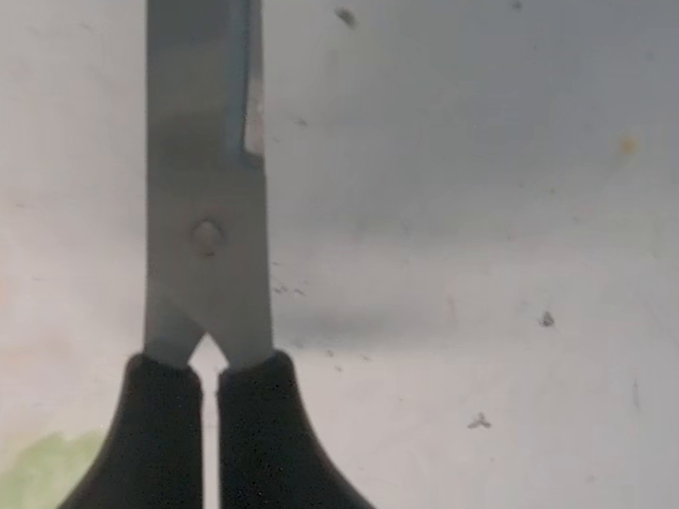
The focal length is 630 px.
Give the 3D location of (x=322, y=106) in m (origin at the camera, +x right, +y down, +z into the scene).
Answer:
(-0.006, -0.035, 0.163)

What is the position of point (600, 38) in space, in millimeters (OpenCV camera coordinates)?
(65, -53, 182)

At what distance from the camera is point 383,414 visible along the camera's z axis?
6.96 inches

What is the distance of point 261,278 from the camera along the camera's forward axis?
0.286 feet

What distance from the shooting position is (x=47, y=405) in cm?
15.2

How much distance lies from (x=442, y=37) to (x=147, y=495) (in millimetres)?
131

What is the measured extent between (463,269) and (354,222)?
3.2 cm

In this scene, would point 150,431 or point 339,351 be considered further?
point 339,351

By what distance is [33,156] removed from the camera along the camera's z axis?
0.473 feet

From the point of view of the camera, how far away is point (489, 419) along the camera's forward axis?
18.5 cm

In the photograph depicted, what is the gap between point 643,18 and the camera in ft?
0.605

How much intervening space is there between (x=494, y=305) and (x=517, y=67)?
2.29 inches

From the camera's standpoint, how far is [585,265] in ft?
0.617

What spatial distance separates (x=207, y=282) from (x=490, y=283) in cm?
11.1

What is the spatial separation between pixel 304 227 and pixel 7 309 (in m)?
0.079

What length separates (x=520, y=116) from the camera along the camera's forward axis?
17.8 centimetres

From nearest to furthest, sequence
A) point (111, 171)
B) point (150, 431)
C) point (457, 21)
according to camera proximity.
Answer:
point (150, 431), point (111, 171), point (457, 21)

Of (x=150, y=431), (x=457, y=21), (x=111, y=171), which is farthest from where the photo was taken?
(x=457, y=21)

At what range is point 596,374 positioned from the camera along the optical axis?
19.2 cm

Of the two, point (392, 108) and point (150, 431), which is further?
point (392, 108)

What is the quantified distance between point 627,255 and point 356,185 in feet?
0.248

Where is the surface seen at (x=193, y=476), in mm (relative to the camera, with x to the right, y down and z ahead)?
(-20, 28, 84)

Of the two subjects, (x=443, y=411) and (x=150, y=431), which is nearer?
(x=150, y=431)
